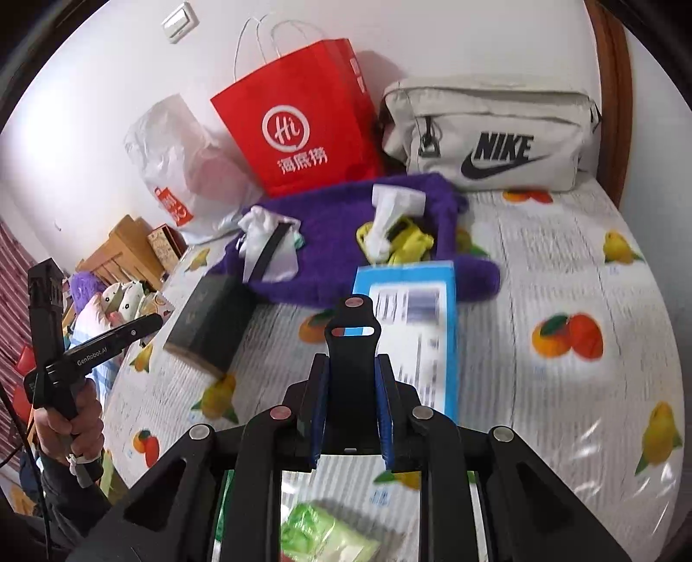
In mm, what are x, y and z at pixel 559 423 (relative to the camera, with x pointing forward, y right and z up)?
(150, 172, -107)

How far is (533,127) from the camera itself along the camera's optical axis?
24.9 centimetres

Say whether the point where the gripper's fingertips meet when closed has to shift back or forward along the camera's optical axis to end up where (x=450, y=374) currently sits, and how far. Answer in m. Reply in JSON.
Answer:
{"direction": "forward", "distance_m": 0.033}

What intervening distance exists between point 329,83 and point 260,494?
1.374 ft

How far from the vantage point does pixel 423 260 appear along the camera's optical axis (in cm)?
27.4

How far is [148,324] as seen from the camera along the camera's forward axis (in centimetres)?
21.4

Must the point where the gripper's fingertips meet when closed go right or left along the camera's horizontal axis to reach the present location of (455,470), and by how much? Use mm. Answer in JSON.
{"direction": "right", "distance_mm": 24}

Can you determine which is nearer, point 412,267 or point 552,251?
point 412,267

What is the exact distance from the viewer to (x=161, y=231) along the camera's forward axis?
76.3cm

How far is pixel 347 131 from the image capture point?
0.348 metres

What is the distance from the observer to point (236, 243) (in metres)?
0.413

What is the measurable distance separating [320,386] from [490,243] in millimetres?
286

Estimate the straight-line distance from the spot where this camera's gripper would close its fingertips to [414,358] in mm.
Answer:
64

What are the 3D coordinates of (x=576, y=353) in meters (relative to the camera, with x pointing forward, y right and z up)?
(0.177, 0.209, -0.056)

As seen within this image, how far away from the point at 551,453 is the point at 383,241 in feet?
0.852

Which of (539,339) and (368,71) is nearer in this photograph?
(539,339)

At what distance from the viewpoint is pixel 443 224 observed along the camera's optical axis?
28.1 centimetres

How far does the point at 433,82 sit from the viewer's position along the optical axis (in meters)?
0.270

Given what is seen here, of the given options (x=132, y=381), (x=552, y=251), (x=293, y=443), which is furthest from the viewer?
(x=132, y=381)

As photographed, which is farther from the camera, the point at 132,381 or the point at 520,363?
the point at 132,381

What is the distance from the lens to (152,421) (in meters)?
0.282

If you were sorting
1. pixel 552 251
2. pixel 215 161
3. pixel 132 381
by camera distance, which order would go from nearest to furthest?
pixel 552 251
pixel 132 381
pixel 215 161

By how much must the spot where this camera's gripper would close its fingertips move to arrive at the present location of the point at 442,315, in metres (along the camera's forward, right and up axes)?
(0.061, 0.066, 0.020)

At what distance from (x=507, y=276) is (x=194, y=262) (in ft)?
1.892

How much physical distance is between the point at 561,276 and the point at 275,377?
33.8cm

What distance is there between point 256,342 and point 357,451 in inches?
9.95

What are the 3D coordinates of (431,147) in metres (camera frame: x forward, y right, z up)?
(0.332, 0.116, 0.212)
